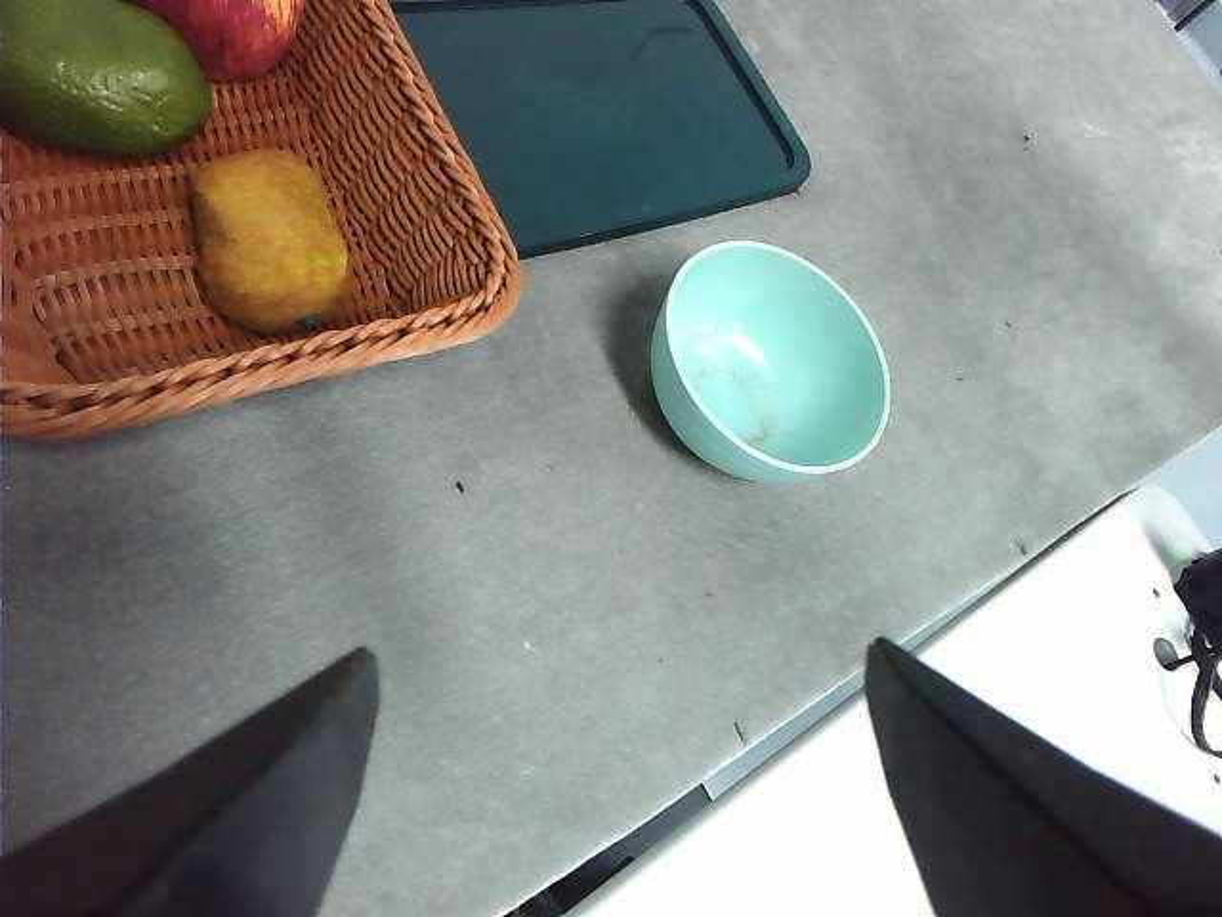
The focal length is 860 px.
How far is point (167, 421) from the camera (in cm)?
33.0
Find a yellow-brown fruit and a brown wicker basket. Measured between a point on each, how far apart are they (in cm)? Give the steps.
Yellow-brown fruit: at (270, 237), depth ≈ 32.3 cm
Brown wicker basket: at (411, 182), depth ≈ 36.4 cm
Difference in the image plane ≈ 5.4 cm
Depth difference = 36.4 − 32.3 = 4.1 cm
Straight-line distance = √(difference in the image plane² + depth difference²) = √(5.4² + 4.1²) = 6.8 cm
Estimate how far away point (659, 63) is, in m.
0.527
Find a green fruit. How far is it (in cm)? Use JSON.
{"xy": [96, 79], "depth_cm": 31.1}
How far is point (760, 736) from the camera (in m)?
0.379
